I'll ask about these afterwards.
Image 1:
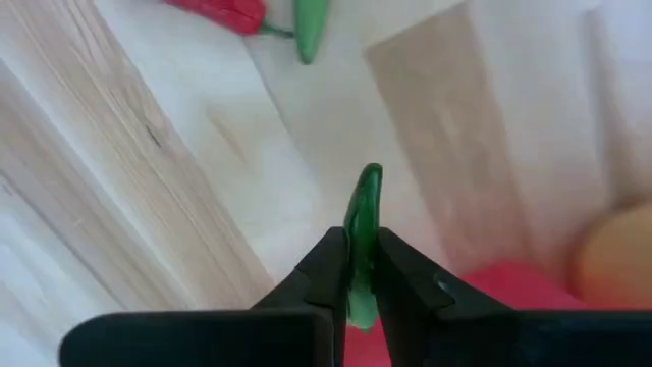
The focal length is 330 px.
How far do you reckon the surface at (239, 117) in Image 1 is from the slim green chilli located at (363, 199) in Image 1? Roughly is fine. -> 75mm
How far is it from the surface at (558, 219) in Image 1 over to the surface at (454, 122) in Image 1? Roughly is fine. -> 82mm
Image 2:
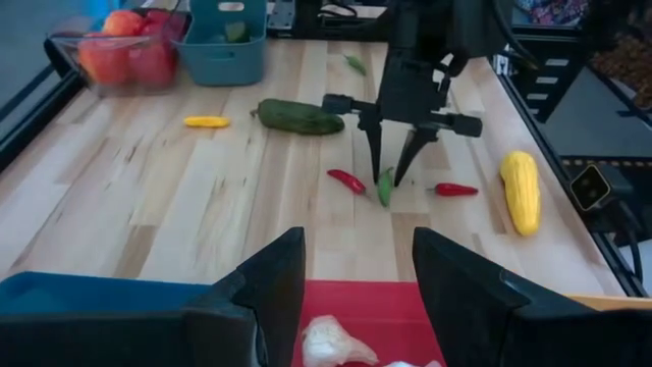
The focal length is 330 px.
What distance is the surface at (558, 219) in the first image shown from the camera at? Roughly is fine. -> 171mm
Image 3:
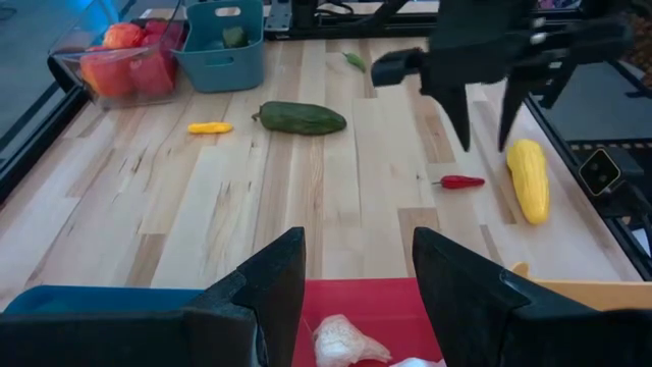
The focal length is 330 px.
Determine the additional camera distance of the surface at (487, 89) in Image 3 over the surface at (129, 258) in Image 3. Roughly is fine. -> 196mm
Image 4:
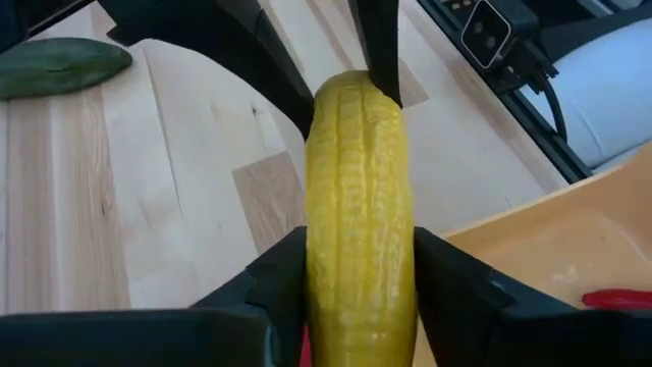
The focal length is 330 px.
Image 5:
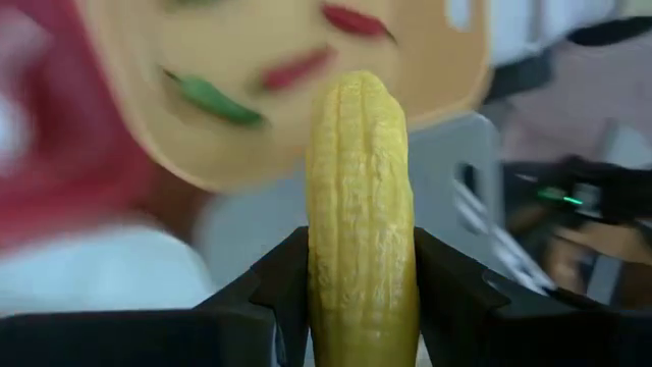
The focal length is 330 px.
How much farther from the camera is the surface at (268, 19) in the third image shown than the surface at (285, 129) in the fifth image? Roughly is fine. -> 469mm
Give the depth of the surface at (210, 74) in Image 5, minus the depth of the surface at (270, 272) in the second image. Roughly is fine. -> 121mm
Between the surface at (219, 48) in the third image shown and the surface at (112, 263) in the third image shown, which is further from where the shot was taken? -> the surface at (219, 48) in the third image shown
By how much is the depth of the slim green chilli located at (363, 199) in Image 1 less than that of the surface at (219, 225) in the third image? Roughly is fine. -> 281mm
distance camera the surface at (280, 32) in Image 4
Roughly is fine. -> 323mm
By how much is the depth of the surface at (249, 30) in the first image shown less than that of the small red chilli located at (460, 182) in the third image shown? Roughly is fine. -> 277mm
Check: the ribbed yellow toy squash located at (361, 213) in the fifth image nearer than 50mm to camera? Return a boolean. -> false
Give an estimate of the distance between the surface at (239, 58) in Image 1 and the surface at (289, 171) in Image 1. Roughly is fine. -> 52mm
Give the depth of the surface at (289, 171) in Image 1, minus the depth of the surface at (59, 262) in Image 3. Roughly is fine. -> -199mm
